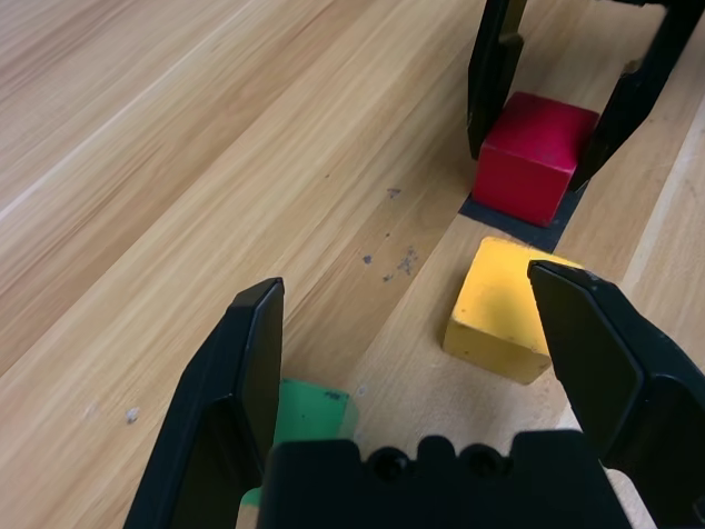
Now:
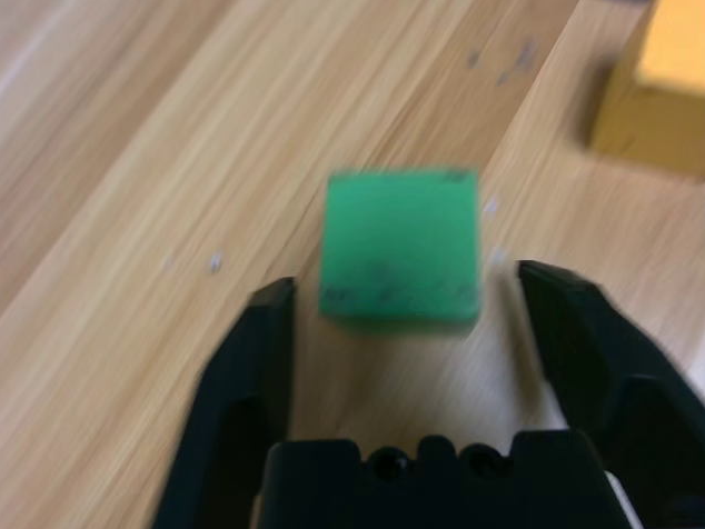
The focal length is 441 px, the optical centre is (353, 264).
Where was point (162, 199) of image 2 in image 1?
[99, 350]
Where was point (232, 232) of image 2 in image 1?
[152, 388]
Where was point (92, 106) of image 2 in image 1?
[57, 259]
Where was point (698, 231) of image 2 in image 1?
[519, 426]
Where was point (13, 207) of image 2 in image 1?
out of view
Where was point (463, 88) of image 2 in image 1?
[356, 282]
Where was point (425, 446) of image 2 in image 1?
on the gripper
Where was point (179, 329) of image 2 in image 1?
[89, 474]
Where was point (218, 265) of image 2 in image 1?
[134, 416]
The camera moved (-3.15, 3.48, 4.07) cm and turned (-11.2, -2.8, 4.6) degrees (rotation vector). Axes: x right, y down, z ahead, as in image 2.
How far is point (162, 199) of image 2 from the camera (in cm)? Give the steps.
In image 1: (99, 350)
Lens distortion: small
With the camera's turn undone = (99, 350) rotated by (11.2, 2.8, -4.6) degrees = (136, 280)
Disparity in y = 280 − 199 = 81 px
Pixels from centre = 280 − 264 = 16 px
Depth = (focal length × move down − pixels from centre × move ahead) ÷ disparity = (441 × 3.48 − 16 × 4.07) ÷ 81 = (1534.68 − 65.12) ÷ 81 = 1469.56 ÷ 81 = 18.1 cm
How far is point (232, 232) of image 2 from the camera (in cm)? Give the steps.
In image 1: (152, 388)
Lens distortion: small
With the camera's turn undone = (152, 388) rotated by (11.2, 2.8, -4.6) degrees = (191, 311)
Disparity in y = 311 − 232 = 79 px
Pixels from centre = 311 − 264 = 47 px
Depth = (focal length × move down − pixels from centre × move ahead) ÷ disparity = (441 × 3.48 − 47 × 4.07) ÷ 79 = (1534.68 − 191.29) ÷ 79 = 1343.39 ÷ 79 = 17.0 cm
